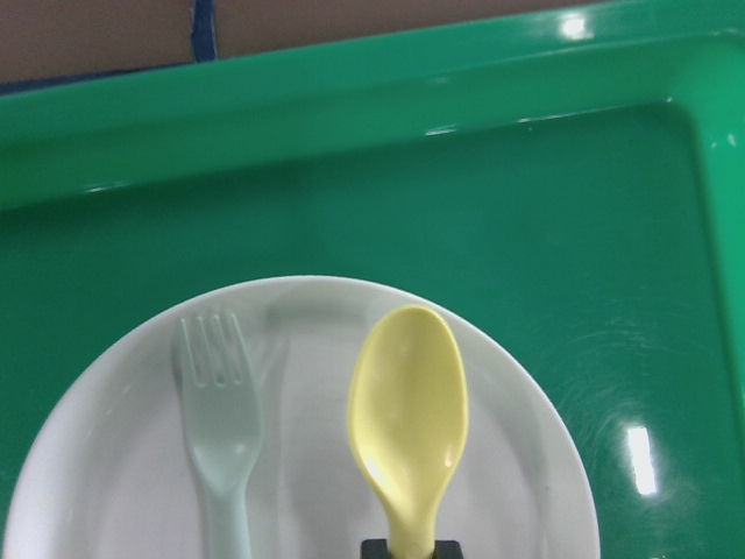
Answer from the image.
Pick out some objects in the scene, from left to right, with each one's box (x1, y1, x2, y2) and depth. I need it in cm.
green plastic tray: [0, 0, 745, 559]; 19.6 cm
white plate: [3, 276, 599, 559]; 18.1 cm
light green plastic fork: [177, 313, 263, 559]; 18.3 cm

